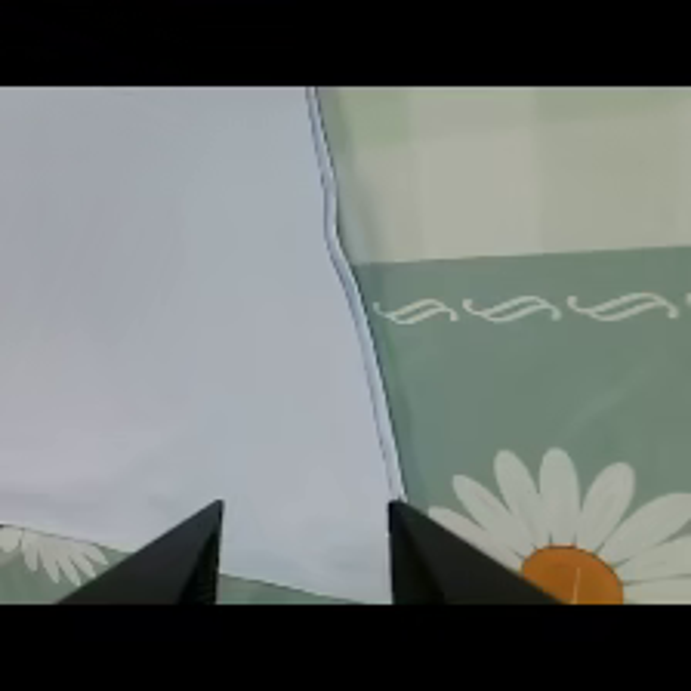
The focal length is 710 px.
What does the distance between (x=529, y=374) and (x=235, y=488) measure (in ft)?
0.542

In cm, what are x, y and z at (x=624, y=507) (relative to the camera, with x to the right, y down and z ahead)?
(12.7, 4.8, 27.7)

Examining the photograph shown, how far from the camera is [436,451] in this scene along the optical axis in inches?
11.93

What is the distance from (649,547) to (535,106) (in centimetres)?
17.4

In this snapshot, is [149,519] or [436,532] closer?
[436,532]

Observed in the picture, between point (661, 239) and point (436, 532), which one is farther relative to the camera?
point (661, 239)

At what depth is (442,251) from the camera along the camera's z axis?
0.267 metres

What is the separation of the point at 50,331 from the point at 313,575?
190 mm

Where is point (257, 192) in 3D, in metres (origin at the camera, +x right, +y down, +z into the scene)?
(-0.017, -0.079, 0.290)

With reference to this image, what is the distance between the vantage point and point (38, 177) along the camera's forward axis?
13.37 inches

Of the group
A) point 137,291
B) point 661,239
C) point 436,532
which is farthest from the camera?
point 137,291

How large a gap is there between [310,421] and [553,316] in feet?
0.387

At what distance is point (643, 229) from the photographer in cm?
23.3

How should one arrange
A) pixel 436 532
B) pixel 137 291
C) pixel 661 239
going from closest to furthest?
pixel 436 532
pixel 661 239
pixel 137 291

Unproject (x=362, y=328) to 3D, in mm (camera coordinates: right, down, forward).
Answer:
(26, -23, 295)

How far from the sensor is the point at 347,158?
26.8 cm

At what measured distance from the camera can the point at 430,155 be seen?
253mm

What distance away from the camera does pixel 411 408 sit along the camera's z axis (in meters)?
0.300

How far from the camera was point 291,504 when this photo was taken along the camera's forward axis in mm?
354

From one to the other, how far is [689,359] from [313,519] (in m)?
0.183

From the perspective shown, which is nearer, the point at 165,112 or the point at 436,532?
the point at 436,532

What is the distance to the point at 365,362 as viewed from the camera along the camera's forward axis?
0.300 metres

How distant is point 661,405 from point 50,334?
295mm
